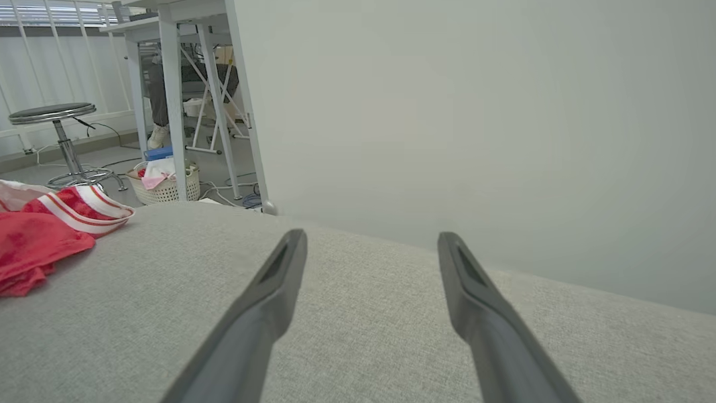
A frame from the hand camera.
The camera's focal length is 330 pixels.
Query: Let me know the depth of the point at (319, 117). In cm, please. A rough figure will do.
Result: 65
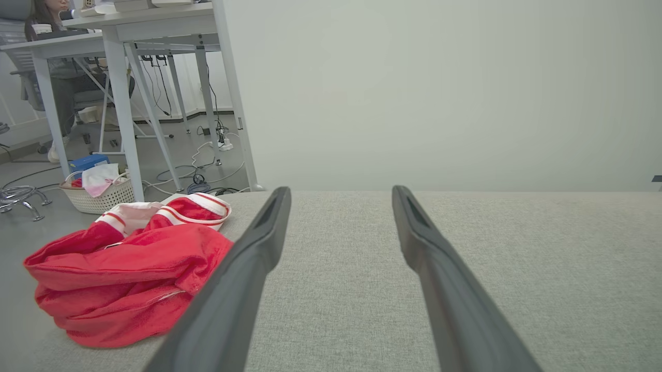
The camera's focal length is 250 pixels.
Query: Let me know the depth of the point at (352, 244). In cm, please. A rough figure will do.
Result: 34
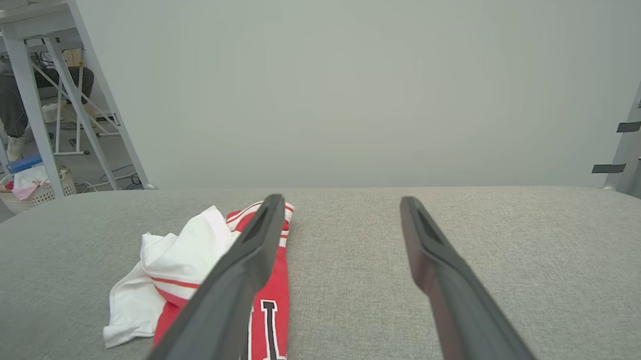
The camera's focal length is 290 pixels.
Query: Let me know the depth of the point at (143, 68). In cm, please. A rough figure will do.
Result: 69
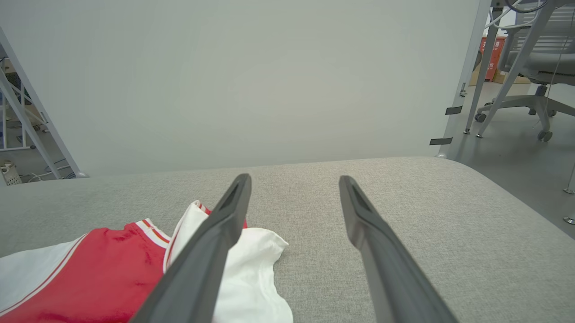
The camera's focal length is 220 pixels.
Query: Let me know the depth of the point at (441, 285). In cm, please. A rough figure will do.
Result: 20
